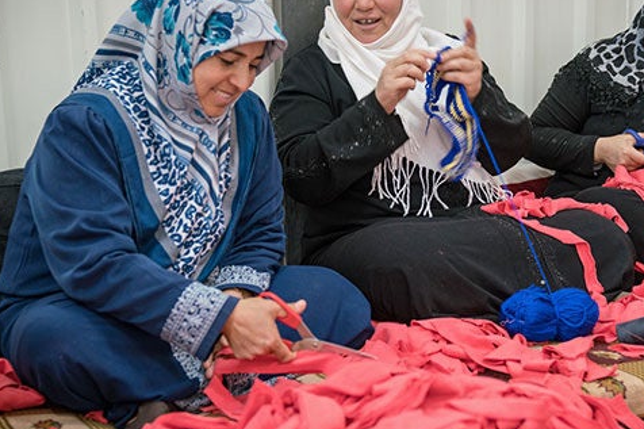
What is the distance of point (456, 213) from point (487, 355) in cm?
60

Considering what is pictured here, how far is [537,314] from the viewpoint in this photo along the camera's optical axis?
2246 mm

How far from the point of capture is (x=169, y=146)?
1963 millimetres

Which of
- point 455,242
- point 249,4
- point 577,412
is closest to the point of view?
point 577,412

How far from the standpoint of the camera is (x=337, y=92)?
2641 mm

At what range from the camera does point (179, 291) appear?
1760mm

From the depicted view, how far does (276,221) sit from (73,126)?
56 cm

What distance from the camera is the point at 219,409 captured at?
72.5 inches

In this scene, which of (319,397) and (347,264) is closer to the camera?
(319,397)

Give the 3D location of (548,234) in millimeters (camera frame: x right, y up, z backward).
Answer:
(619, -56, -2478)

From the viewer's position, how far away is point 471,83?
2401 mm

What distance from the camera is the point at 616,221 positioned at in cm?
264

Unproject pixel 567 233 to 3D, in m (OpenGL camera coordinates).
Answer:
(0.67, -0.05, -2.48)

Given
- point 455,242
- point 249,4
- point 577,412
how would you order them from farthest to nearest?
1. point 455,242
2. point 249,4
3. point 577,412

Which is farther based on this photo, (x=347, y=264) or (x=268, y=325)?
(x=347, y=264)

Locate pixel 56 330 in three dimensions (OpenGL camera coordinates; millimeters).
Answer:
(-516, -226, -1813)

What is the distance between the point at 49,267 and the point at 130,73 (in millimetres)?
445

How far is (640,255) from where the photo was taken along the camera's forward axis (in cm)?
268

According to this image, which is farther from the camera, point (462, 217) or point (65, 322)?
point (462, 217)

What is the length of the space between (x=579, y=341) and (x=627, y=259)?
0.45 meters

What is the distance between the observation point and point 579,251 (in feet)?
8.09

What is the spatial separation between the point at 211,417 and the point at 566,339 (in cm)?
95

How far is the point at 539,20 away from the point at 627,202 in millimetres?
1049
